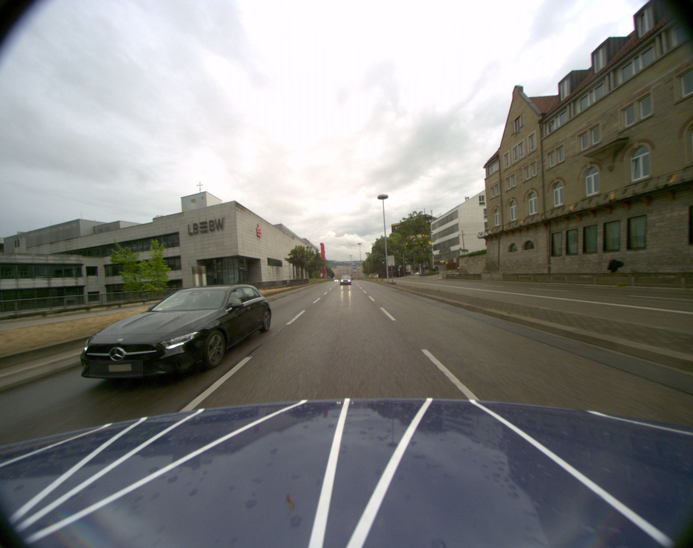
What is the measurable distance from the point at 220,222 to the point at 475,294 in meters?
33.3

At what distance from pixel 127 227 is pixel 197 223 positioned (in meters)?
17.2

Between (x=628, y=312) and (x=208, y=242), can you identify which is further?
(x=208, y=242)

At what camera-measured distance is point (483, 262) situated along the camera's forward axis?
122ft

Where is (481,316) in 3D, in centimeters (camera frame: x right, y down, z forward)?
(459, 138, 837)

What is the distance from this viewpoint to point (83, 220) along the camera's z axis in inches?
1874

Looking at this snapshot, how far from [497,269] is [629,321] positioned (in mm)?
29362

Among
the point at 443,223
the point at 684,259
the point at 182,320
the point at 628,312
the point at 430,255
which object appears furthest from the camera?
the point at 443,223

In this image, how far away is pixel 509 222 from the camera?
1213 inches

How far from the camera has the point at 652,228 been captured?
53.6ft

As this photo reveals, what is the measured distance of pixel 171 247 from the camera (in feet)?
126

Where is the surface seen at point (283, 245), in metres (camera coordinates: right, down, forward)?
(-15.02, -7.25, 56.37)

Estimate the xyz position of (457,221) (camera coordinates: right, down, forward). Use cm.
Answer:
(2765, -1401, 6136)

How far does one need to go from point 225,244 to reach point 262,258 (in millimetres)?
8732

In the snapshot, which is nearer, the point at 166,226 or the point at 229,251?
the point at 229,251

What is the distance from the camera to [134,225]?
41.3m

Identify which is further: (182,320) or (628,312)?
(628,312)

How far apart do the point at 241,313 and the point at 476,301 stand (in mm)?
10013

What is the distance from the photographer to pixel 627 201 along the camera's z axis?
56.3ft

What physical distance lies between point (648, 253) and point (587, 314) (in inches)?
610

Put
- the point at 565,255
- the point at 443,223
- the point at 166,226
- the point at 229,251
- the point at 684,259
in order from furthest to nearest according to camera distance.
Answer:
the point at 443,223 > the point at 166,226 > the point at 229,251 > the point at 565,255 > the point at 684,259

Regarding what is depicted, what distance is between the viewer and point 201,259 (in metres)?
36.6

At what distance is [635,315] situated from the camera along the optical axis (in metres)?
7.59
